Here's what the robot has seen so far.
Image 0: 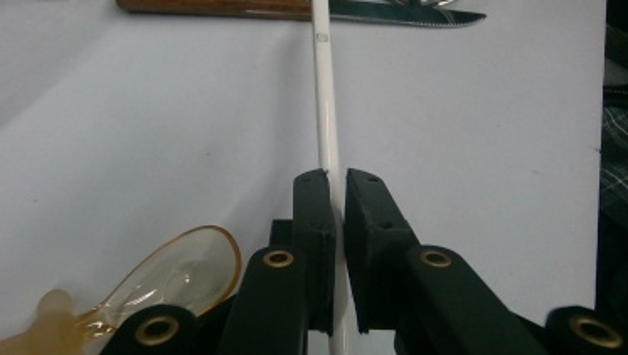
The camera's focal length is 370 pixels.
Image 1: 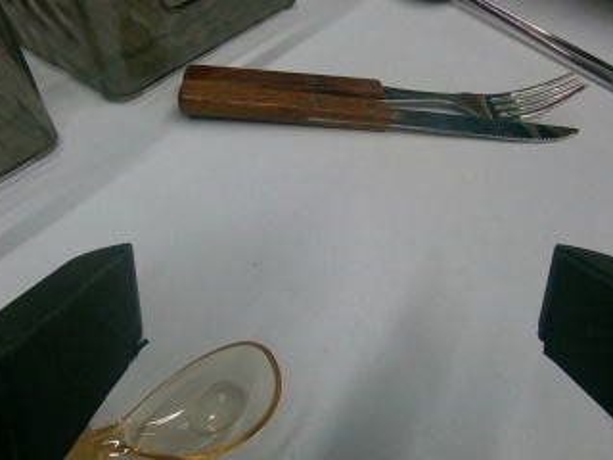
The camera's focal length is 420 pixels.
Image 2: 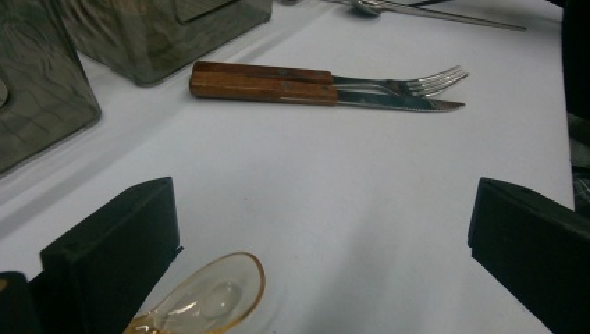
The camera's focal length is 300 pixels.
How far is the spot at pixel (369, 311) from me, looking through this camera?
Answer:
~5.1 inches
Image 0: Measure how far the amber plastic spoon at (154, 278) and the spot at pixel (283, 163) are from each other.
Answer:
~2.6 inches
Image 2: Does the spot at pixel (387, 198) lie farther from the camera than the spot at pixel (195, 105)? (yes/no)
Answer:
no
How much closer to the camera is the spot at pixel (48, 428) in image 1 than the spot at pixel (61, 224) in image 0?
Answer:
2.4 inches
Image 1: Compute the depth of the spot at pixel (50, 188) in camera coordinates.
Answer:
~6.4 inches
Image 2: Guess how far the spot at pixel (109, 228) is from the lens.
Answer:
~2.5 inches
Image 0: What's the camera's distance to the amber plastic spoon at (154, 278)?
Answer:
~4.3 inches
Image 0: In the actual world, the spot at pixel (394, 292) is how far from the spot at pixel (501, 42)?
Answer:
~7.9 inches
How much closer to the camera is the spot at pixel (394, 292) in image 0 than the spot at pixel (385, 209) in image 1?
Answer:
3.9 inches
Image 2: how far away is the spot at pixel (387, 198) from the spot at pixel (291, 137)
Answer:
~2.7 inches
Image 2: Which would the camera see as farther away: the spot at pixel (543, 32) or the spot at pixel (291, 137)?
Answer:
the spot at pixel (543, 32)
